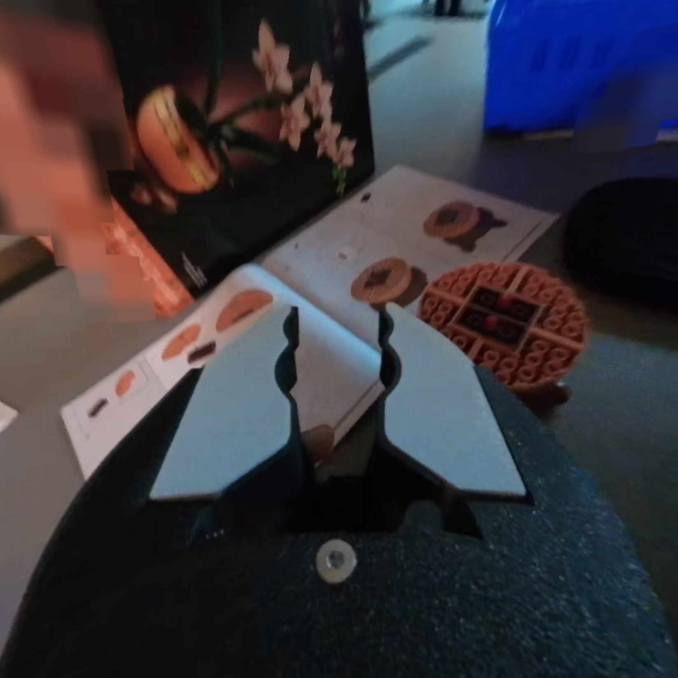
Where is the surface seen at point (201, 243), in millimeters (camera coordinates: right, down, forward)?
(-115, -79, 273)

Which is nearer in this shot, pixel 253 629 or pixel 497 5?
pixel 253 629

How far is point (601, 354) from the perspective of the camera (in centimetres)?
20.6

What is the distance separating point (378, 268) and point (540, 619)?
0.257 m

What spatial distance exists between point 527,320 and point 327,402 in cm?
12.4

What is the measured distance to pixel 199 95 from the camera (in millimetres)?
215

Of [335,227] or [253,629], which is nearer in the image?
[253,629]

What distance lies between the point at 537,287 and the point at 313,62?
0.237 metres

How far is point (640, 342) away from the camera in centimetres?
20.6

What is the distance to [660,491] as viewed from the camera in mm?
163

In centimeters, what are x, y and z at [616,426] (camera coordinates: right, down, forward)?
(15.0, 4.7, 18.2)

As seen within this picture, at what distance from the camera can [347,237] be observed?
0.312 meters

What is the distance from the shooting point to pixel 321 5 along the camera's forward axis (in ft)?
0.767

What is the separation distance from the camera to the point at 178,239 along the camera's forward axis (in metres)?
0.259

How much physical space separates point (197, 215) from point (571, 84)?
35.5 centimetres

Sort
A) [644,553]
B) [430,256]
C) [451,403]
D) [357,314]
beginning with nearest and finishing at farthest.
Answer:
[451,403] < [644,553] < [357,314] < [430,256]

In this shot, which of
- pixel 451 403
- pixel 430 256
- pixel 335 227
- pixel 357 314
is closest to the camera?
pixel 451 403

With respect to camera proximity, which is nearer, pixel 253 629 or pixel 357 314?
pixel 253 629

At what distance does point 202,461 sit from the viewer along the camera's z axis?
69mm

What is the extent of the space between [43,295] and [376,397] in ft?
1.212

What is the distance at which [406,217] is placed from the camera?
315 millimetres

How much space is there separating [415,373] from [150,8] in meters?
0.245

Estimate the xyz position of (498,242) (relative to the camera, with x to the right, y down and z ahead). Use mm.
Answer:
(132, -79, 274)
